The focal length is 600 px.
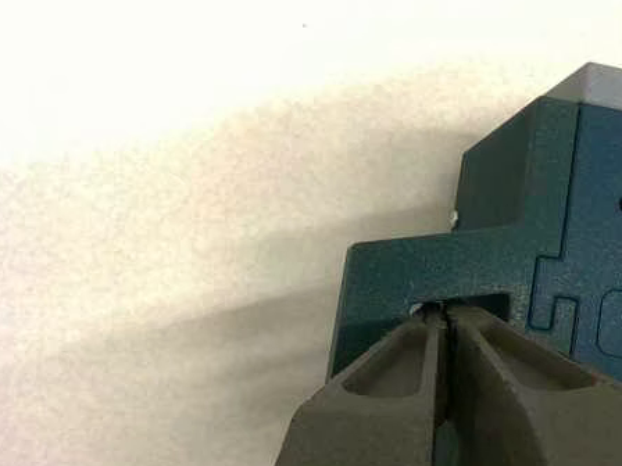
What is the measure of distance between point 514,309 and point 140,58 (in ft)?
0.522

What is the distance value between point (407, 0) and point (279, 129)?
6.9 centimetres

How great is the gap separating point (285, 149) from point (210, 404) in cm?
9.2

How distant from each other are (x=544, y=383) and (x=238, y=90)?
162mm

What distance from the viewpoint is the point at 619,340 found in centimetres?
12.9

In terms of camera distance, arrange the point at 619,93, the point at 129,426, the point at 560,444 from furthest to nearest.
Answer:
the point at 129,426
the point at 619,93
the point at 560,444

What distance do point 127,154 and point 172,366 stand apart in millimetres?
75

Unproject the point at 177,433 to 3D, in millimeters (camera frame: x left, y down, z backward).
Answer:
(44, 68, -213)

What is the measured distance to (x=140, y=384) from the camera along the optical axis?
214 millimetres

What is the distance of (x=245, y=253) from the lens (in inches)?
8.52

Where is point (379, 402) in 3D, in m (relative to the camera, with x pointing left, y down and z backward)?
(-0.010, 0.024, -0.085)

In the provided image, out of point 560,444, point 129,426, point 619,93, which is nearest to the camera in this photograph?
point 560,444

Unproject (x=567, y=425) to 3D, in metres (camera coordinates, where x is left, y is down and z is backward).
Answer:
(-0.033, 0.025, -0.075)

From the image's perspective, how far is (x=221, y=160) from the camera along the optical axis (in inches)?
8.60

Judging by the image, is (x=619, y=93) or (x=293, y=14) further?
(x=293, y=14)

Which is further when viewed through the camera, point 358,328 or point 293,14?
point 293,14

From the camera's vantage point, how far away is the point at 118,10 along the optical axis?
0.728 ft

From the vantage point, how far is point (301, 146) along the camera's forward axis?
0.219m

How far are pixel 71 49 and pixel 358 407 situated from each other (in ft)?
0.608

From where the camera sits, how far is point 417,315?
12.7cm

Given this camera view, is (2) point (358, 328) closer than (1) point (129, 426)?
Yes

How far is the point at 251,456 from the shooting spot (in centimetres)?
21.2

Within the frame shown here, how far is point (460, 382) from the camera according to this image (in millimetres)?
117
